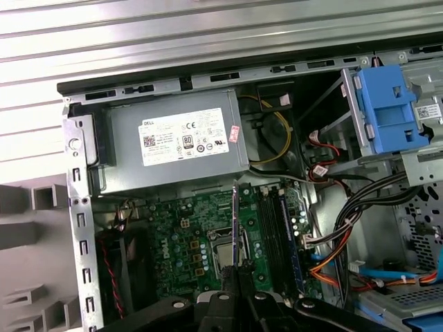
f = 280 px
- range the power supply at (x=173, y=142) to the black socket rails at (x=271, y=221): 0.196 m
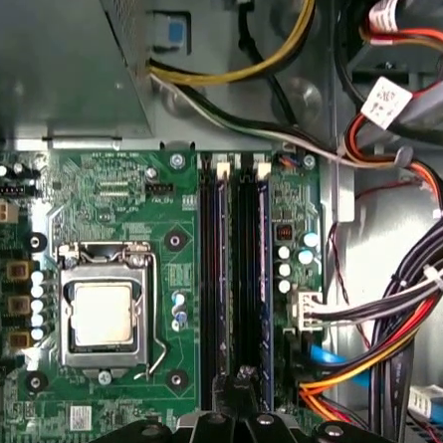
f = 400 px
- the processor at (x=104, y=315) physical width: 0.033 m
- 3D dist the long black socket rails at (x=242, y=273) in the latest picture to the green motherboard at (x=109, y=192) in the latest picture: 0.083 m
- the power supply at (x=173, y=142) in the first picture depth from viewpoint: 0.248 m
